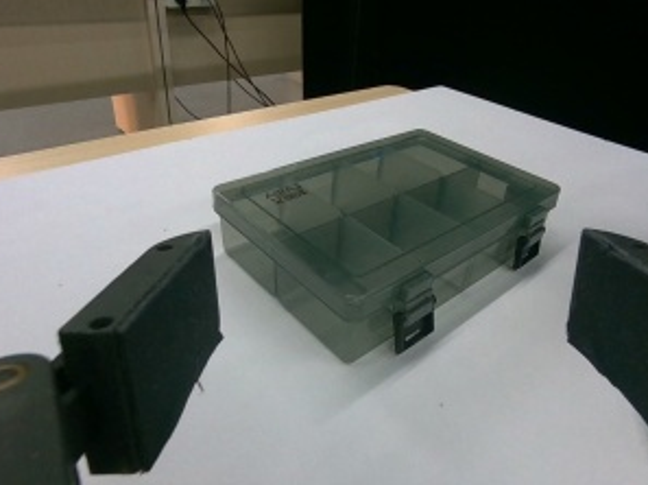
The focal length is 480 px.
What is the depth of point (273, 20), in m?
1.723
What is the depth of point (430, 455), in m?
0.201
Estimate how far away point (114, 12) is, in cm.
140.7
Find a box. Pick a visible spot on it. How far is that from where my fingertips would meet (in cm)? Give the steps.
Where the fingertips would meet: pixel (398, 254), depth: about 11.4 cm
Box: pixel (369, 252), depth: about 26.4 cm
Forward = object depth - fingertip depth = 26.4 - 11.4 = 15.0 cm
Right of the fingertips: about -0.3 cm
Down from the fingertips: about 0.9 cm
Straight-line distance = sqrt(forward^2 + right^2 + down^2) = sqrt(15.0^2 + (-0.3)^2 + 0.9^2) = 15.0 cm
